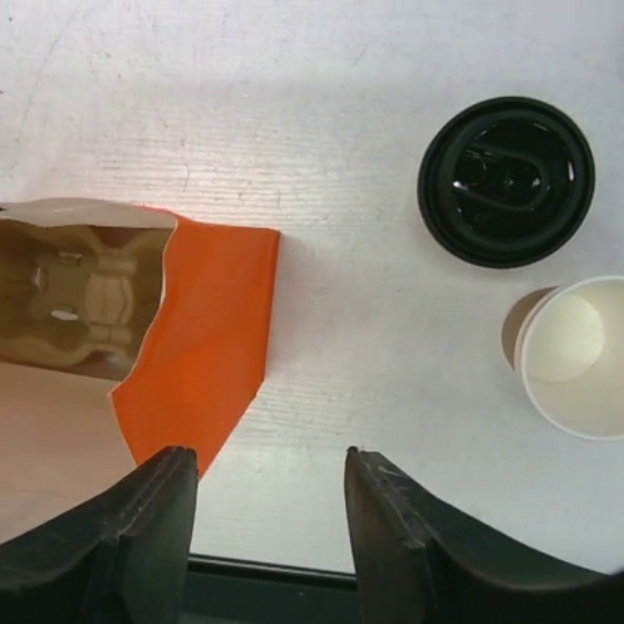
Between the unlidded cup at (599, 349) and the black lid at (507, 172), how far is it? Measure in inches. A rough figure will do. About 6 inches.
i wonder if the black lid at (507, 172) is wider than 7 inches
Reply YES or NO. NO.
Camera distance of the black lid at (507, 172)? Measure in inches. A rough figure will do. About 12 inches.
